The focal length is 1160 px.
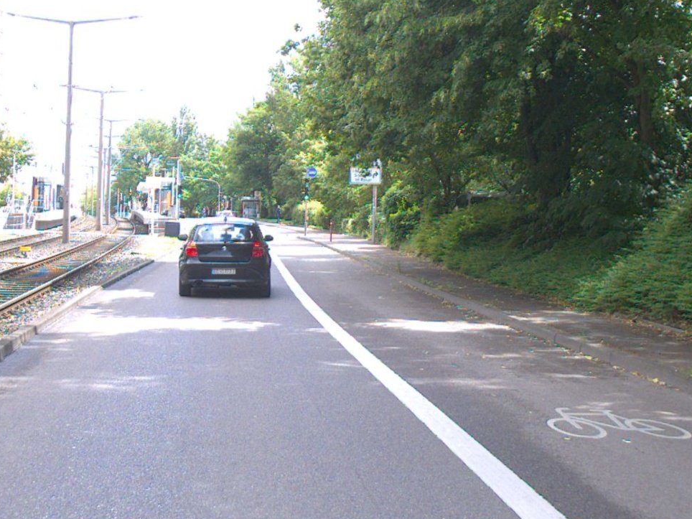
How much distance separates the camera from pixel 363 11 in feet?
72.9

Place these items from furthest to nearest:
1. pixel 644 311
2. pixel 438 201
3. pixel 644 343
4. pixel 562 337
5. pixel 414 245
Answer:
1. pixel 414 245
2. pixel 438 201
3. pixel 644 311
4. pixel 562 337
5. pixel 644 343

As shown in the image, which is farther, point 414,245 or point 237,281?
point 414,245

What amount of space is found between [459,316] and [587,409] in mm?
8573

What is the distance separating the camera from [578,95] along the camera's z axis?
25084 mm

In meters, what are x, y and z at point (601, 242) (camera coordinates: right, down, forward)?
(4.61, -0.31, 21.48)

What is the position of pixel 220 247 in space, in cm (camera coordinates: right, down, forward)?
(-219, -21, 2026)

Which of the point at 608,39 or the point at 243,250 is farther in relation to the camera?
the point at 608,39

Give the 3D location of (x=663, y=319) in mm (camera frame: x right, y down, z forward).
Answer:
(4302, 774, 16228)

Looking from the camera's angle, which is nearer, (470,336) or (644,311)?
(470,336)

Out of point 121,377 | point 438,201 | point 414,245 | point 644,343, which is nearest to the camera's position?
point 121,377

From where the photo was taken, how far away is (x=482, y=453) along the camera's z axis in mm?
7730

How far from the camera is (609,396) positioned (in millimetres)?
10390

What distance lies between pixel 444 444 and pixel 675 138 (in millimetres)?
15432

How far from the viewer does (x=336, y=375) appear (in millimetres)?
11208

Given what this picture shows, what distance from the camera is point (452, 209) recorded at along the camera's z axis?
125 ft

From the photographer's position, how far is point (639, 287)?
56.1 feet

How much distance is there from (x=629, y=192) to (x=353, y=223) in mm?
53010

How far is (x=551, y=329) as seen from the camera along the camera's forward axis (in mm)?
15373

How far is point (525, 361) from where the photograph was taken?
41.7ft

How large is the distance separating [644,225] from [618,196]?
830 mm

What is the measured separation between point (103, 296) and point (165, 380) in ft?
34.8

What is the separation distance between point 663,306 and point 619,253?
495cm
